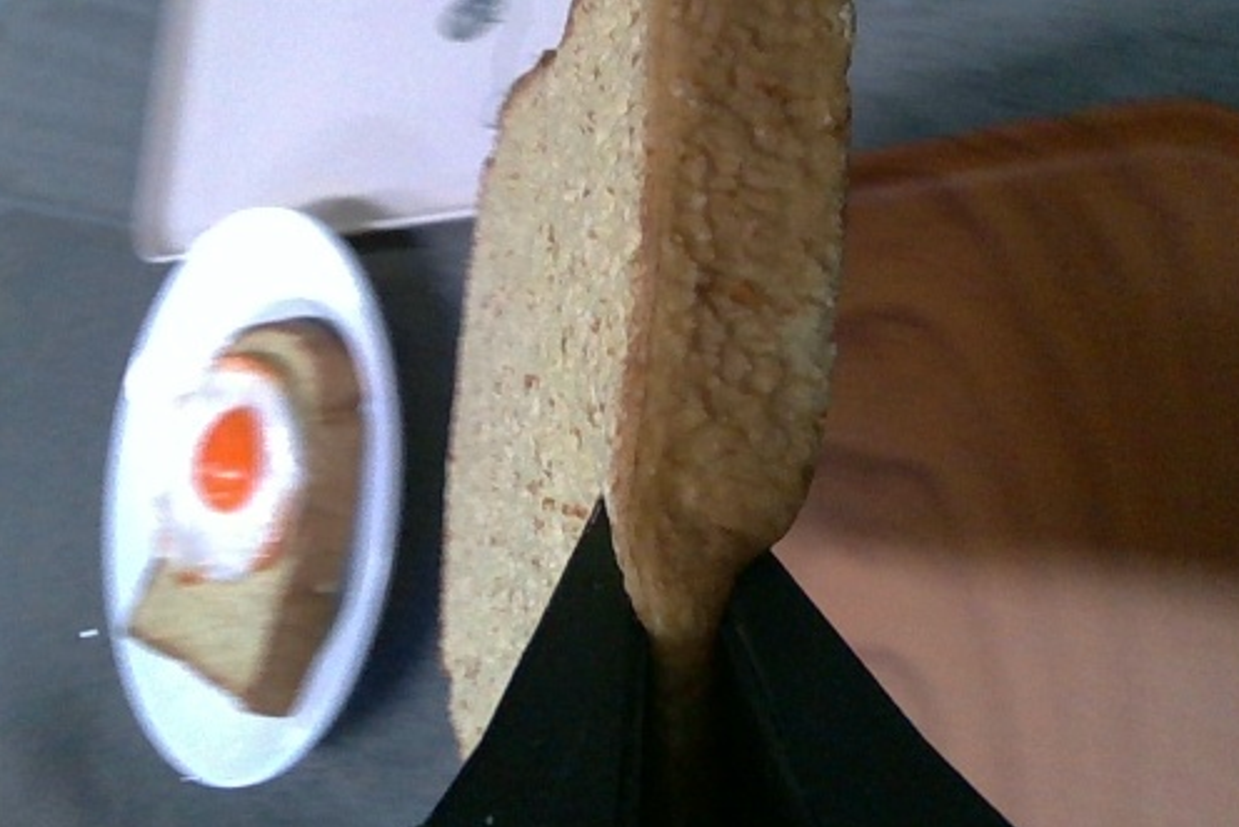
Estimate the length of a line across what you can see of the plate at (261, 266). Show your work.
Physical size ~ 21.7 cm
Edge pixels: (251, 211), (251, 783)
Apparent size = 783 - 211 = 572 px
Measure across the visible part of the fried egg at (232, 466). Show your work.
Physical size ~ 8.5 cm
Edge pixels: (218, 578), (247, 357)
Apparent size = sqrt((247 - 218)**2 + (578 - 357)**2) = 223 px
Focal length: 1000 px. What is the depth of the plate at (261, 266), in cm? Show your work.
Depth = focal length * physical size / apparent size = 1000 * 21.7 / 572 = 37.9 cm
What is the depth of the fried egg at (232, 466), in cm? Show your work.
Depth = focal length * physical size / apparent size = 1000 * 8.5 / 223 = 38.1 cm
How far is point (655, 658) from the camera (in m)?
0.08
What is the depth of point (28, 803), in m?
0.57
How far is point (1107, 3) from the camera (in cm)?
21.7
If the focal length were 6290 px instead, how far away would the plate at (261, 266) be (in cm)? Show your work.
Depth = focal length * physical size / apparent size = 6290 * 21.7 / 572 = 238.6 cm
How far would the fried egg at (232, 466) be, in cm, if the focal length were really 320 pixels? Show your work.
Depth = focal length * physical size / apparent size = 320 * 8.5 / 223 = 12.2 cm
